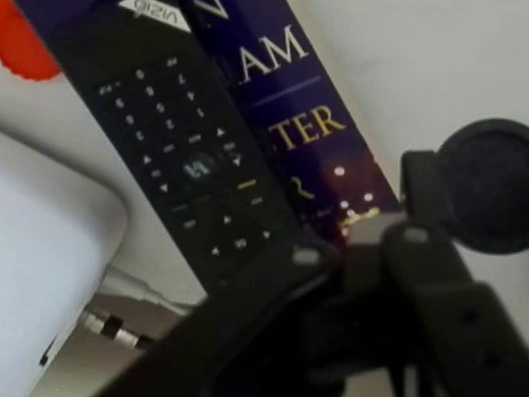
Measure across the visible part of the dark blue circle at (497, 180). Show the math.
True size ≈ 3.1 cm
Edges: (497, 118), (497, 254)
Size in pixels = 254 − 118 = 136 px
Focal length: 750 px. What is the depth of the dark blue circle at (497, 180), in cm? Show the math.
Distance from the camera = focal length × true size ÷ size in pixels = 750 × 3.1 ÷ 136 = 17.1 cm
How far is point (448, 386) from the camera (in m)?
0.084
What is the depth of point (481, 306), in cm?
9.9
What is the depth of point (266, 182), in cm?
29.8
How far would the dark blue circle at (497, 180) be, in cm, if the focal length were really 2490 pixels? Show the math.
Distance from the camera = focal length × true size ÷ size in pixels = 2490 × 3.1 ÷ 136 = 56.8 cm
